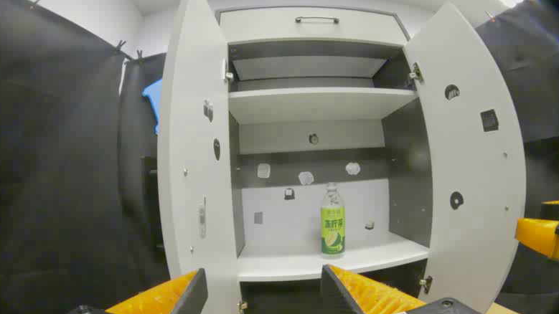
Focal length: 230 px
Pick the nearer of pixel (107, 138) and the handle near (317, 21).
The handle near (317, 21)
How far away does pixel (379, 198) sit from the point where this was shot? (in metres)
Around 0.695 meters
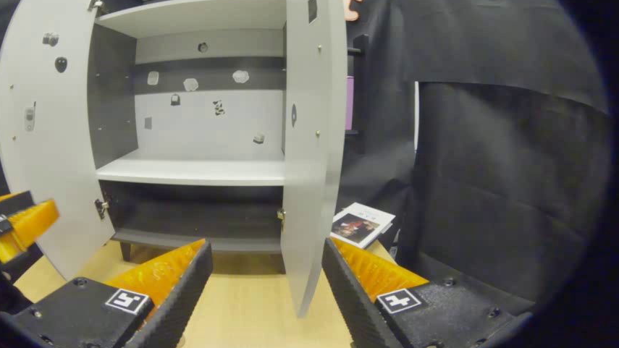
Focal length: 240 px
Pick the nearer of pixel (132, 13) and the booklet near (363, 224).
Pixel (132, 13)
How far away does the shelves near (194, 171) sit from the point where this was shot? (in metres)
Around 0.455 meters
